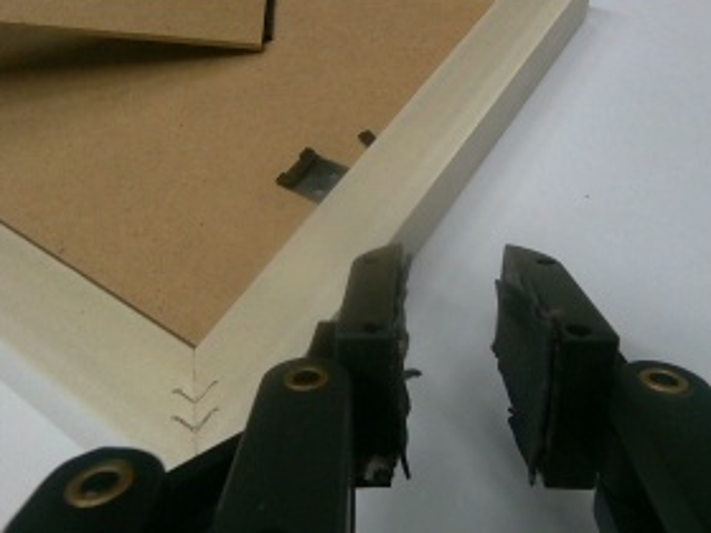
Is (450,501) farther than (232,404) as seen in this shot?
Yes

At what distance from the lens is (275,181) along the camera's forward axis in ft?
0.514

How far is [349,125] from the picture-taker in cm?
16.7

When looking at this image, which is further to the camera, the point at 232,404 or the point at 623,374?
the point at 232,404

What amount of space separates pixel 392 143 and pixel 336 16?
0.257 ft

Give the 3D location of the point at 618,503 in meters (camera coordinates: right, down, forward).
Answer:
(0.033, 0.030, 0.066)

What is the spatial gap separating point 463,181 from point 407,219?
0.144 feet

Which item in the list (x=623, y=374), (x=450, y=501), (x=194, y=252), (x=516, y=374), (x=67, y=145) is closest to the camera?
(x=623, y=374)

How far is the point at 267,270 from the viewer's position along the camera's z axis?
0.389 feet

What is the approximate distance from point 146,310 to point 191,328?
0.014 meters

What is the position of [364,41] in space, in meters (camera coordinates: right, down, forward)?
(0.003, -0.077, 0.189)

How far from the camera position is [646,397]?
0.206 feet

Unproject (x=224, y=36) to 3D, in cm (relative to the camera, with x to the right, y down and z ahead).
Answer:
(-4.3, -7.7, 18.9)

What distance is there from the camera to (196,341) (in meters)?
0.115

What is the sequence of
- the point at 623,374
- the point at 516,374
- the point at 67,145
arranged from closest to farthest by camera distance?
the point at 623,374 → the point at 516,374 → the point at 67,145

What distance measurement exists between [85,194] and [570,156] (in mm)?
145

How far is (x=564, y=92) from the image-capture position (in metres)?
0.181

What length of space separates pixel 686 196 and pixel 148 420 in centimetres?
14.8

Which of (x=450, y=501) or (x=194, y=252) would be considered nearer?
(x=450, y=501)

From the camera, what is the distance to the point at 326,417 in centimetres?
6.3

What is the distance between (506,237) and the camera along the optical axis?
153 millimetres

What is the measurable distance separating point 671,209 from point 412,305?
7.9 cm

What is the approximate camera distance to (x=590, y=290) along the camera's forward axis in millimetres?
140
